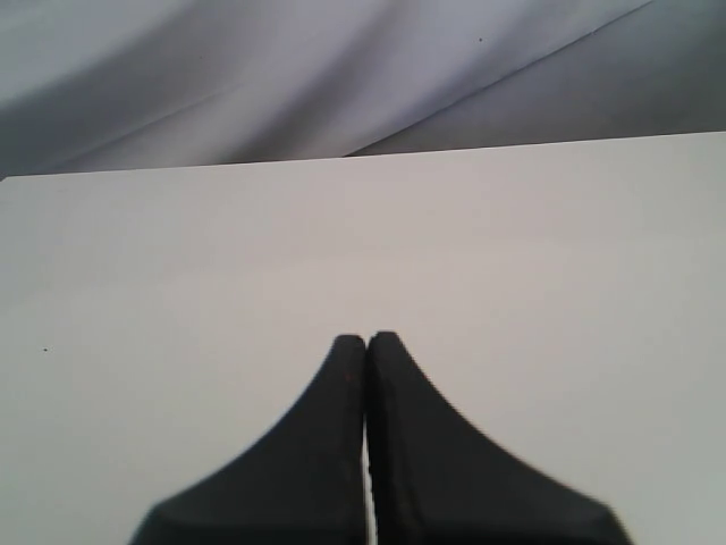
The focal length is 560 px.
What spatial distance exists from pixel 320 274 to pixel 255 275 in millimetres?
59

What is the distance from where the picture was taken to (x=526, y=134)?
99.8 centimetres

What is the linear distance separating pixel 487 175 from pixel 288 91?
452mm

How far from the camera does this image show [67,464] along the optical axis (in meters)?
0.341

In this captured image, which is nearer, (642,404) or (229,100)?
(642,404)

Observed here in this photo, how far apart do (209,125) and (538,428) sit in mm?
811

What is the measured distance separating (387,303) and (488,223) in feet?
0.505

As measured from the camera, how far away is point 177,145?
100.2 centimetres

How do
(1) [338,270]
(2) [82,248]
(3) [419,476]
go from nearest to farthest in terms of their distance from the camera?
(3) [419,476] < (1) [338,270] < (2) [82,248]

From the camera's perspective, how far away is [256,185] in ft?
2.163

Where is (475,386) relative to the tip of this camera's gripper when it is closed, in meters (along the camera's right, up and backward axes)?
(0.073, -0.059, -0.247)

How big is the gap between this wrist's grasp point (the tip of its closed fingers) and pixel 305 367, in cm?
28.3

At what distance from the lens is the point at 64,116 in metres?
0.959

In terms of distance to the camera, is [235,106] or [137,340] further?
[235,106]

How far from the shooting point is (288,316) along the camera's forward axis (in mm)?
445

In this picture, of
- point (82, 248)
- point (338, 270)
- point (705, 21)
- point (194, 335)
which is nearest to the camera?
point (194, 335)

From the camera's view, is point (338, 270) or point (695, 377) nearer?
point (695, 377)

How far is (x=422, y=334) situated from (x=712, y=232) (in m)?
0.283

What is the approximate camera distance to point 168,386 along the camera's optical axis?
0.390 m

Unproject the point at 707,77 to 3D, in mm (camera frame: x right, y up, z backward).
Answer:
(577, 282, -940)

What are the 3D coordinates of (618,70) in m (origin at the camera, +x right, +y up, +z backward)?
(0.429, 0.293, -0.938)

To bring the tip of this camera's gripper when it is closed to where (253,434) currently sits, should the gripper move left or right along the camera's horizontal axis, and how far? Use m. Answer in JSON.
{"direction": "left", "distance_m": 0.069}

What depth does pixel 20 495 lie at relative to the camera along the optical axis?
32.5 centimetres

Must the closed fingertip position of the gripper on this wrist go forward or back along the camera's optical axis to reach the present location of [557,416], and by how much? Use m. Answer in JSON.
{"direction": "forward", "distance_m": 0.222}

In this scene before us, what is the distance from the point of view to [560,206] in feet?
1.822

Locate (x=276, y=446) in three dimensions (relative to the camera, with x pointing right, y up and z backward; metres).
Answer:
(-0.011, -0.026, -0.073)

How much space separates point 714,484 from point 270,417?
0.252m
